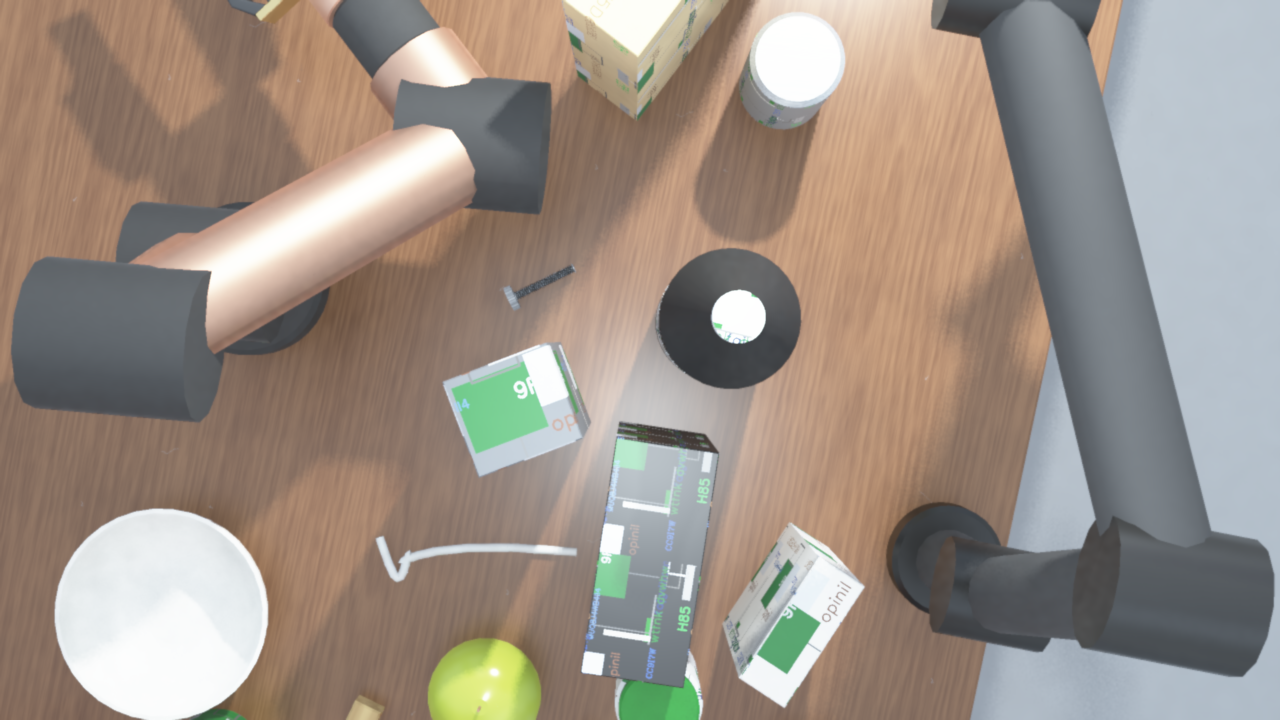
For pixel <696, 425> versus the bottle @ <729, 318>, the deeper object is pixel <696, 425>.
The picture puts the can @ <791, 70> at a depth of 1095 mm.
The picture puts the box @ <789, 613> at a depth of 1024 mm.
Pixel <243, 254> sits 926 mm from the camera.
The picture puts the bolt @ <535, 286> at a depth of 1207 mm.
